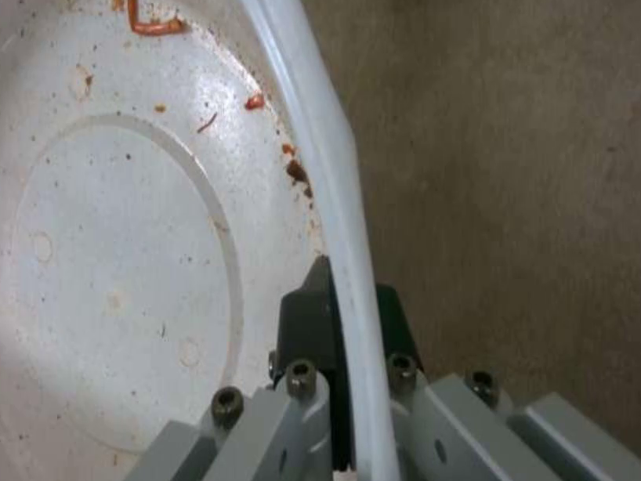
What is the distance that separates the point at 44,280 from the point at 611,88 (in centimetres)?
76.9

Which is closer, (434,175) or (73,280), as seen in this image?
(73,280)

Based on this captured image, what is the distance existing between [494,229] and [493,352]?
0.188 m

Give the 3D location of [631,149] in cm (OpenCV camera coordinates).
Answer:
(50.3, -11.1, 63.9)

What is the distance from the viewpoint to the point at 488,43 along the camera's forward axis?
0.658 meters

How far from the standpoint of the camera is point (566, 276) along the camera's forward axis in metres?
0.707

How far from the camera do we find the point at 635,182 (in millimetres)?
650

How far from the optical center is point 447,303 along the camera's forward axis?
77.1cm

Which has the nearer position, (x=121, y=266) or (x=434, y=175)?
(x=121, y=266)

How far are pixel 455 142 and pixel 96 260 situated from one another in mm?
649

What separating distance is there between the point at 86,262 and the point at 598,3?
739 millimetres

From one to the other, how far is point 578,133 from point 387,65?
12.88 inches

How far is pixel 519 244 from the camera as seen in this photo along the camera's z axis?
0.714m

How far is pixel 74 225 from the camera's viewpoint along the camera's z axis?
181 mm

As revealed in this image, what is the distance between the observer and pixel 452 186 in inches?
28.52

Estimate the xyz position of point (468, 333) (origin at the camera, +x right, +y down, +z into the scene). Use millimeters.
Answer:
(295, 139, 770)

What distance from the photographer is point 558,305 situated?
2.362 feet

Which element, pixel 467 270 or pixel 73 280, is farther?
pixel 467 270

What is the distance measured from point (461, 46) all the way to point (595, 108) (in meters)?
0.223

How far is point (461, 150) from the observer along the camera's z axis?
0.707 meters

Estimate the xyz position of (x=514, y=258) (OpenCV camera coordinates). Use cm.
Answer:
(35.9, 2.5, 72.2)
